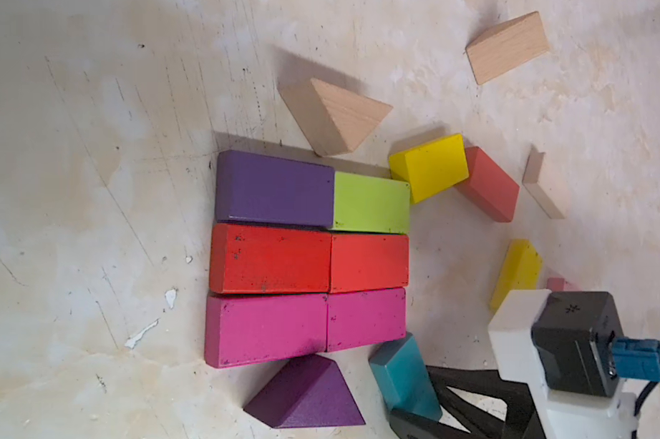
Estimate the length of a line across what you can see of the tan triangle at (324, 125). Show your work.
Physical size: about 3.6 cm
Edges: (315, 152), (339, 87)
Size in pixels = sqrt((339 - 315)^2 + (152 - 87)^2) = 69 px
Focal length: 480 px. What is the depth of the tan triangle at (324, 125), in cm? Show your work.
Depth = focal length * physical size / size in pixels = 480 * 3.6 / 69 = 25.0 cm
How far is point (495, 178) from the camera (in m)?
0.36
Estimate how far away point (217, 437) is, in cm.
22.6
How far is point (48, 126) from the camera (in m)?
0.18
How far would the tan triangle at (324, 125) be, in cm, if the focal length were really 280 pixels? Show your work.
Depth = focal length * physical size / size in pixels = 280 * 3.6 / 69 = 14.6 cm
